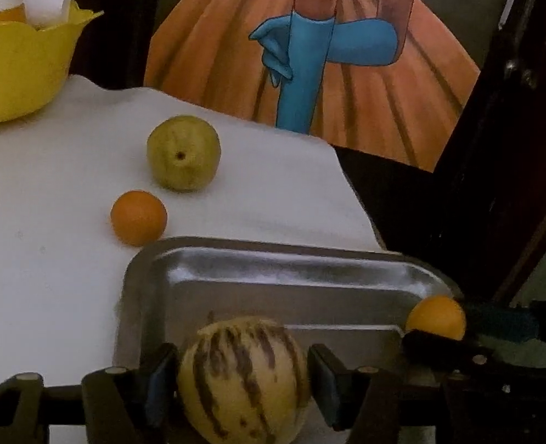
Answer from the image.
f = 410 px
Operator: Pick the farther one: the surface at [91, 158] or the surface at [285, 185].
Options: the surface at [91, 158] | the surface at [285, 185]
Robot: the surface at [285, 185]
Operator: Does the surface at [80, 156] or the surface at [520, 256] sit farther from the camera?
Options: the surface at [80, 156] | the surface at [520, 256]
Robot: the surface at [520, 256]
Operator: The surface at [508, 316] — depth?
Options: 313 millimetres | 193 millimetres
Robot: 193 millimetres
Operator: How far does the surface at [91, 158] sit from the surface at [80, 156]?
Robot: 10 millimetres
Operator: As seen in the photo, which lies farther from the camera: the surface at [93, 362] or the surface at [433, 153]?
Options: the surface at [93, 362] | the surface at [433, 153]
Robot: the surface at [433, 153]
Operator: How distant is the surface at [285, 185] from the surface at [520, 256]?
Options: 271 millimetres | 585 millimetres | 1261 millimetres
Robot: 585 millimetres
Operator: Work out how far the surface at [433, 153] is from the surface at [93, 362].
Options: 791 millimetres | 169 millimetres | 366 millimetres
Robot: 791 millimetres
